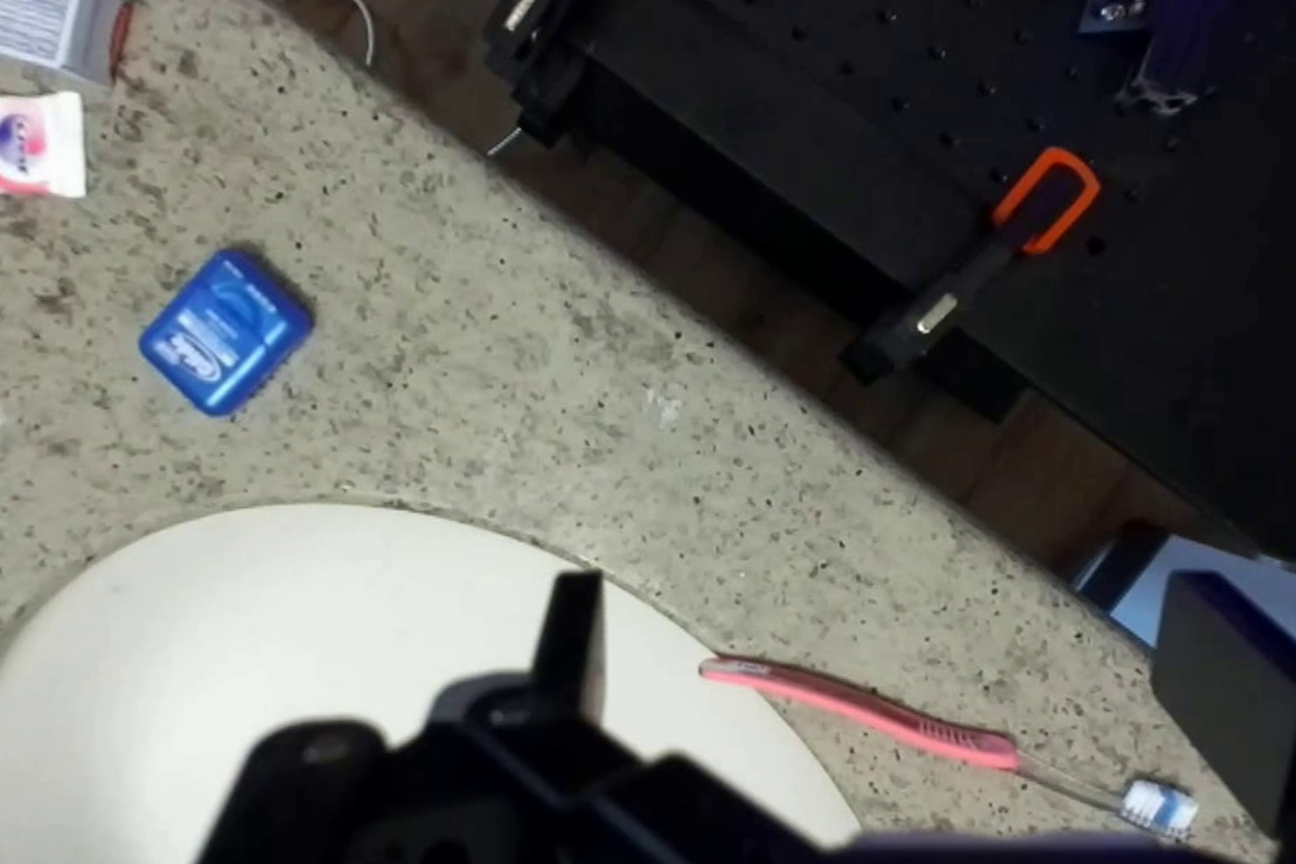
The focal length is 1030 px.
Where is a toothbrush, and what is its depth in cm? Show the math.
Location: (1152, 807)
Edges: (717, 656), (1191, 820)
Size in the image = √((1191 - 717)² + (820 - 656)²) = 502 px
Actual size ≈ 19.4 cm
Depth = focal length × actual size / size in the image = 1030 × 19.4 / 502 = 39.8 cm
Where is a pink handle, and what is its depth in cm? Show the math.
Location: (928, 733)
Edges: (709, 658), (1018, 760)
Size in the image = √((1018 - 709)² + (760 - 658)²) = 325 px
Actual size ≈ 12.4 cm
Depth = focal length × actual size / size in the image = 1030 × 12.4 / 325 = 39.3 cm
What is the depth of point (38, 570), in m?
0.389
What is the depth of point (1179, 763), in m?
0.399
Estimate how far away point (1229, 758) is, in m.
0.139
